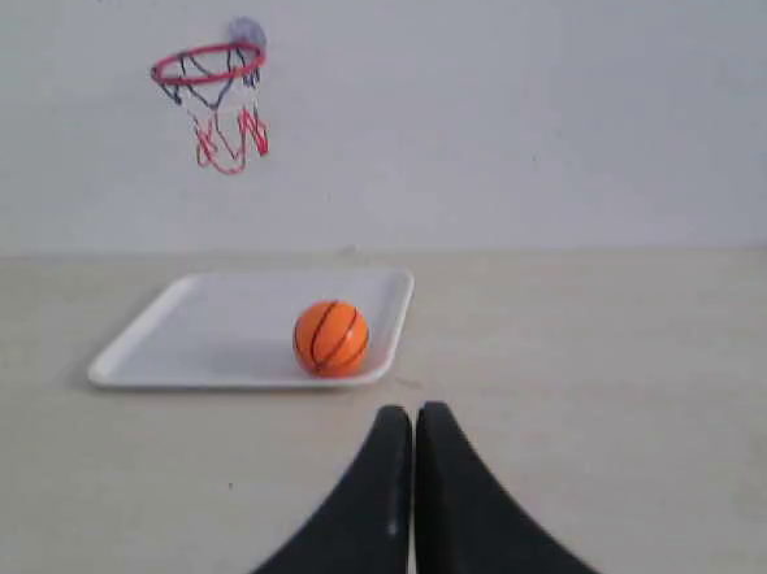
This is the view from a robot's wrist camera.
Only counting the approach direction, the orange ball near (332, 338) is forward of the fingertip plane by 0.336 metres.
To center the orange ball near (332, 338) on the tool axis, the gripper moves 0.058 metres to the left and 0.137 metres down.
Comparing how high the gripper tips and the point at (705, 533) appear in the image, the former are higher.
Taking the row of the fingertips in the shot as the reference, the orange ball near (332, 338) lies above it.
